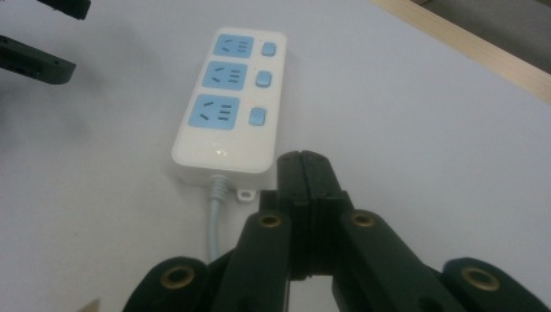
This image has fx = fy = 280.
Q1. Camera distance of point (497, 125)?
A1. 0.266 m.

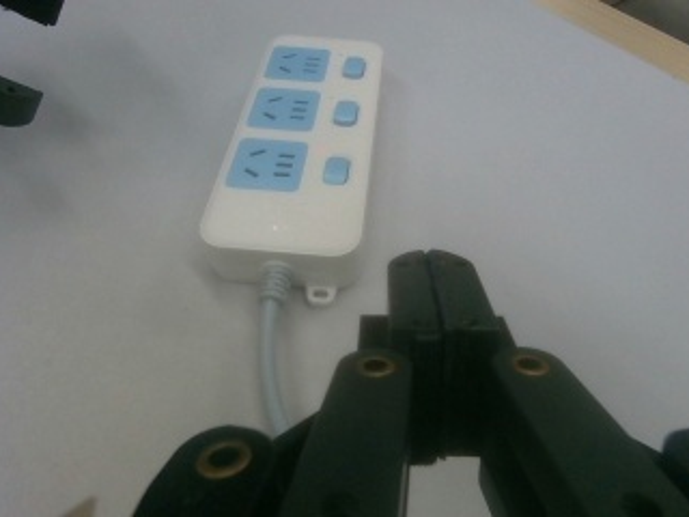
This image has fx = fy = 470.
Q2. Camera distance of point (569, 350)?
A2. 0.202 m.

